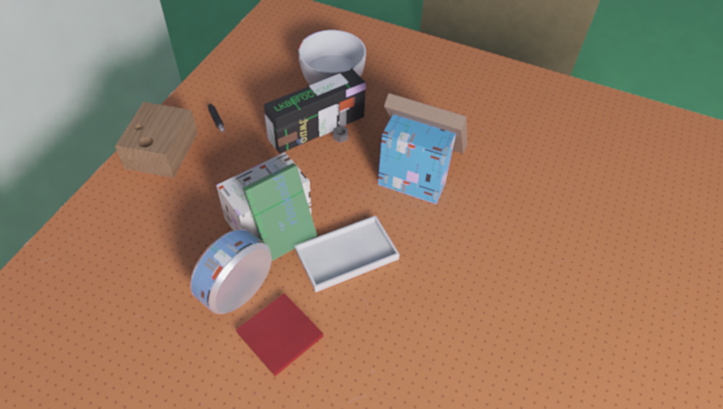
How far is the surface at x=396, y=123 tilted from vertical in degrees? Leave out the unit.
90
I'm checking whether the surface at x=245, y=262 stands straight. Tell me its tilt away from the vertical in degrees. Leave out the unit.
0
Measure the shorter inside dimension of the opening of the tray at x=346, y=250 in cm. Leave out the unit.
5.4
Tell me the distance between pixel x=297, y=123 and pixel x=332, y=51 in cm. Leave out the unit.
19.3
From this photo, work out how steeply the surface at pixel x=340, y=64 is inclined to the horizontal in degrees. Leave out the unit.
0
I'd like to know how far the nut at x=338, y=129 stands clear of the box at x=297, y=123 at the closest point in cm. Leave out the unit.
0.4
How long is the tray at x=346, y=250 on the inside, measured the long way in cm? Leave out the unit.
9.8
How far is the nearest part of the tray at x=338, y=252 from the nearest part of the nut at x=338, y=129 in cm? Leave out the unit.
13.3
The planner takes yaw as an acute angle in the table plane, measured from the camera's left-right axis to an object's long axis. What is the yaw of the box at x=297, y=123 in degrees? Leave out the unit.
33
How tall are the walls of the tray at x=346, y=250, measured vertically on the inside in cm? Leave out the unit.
0.8
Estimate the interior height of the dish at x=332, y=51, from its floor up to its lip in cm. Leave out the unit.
3.8
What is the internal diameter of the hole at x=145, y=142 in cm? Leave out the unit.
1.8
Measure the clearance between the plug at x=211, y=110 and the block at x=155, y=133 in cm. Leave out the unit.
2.5
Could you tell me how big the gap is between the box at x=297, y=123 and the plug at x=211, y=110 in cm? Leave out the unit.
5.8
